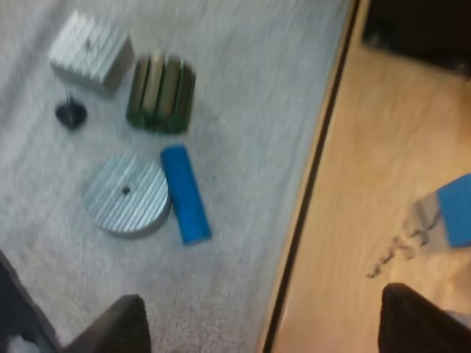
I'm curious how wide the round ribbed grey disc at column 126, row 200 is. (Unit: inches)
Looks like 1.8 in.
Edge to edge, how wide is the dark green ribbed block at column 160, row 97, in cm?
3.7 cm wide.
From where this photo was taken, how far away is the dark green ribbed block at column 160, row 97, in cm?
Somewhere near 27.3 cm.
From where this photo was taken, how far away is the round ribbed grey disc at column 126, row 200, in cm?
25.4 cm.
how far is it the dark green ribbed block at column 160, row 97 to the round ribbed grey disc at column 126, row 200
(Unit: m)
It's about 0.067 m.
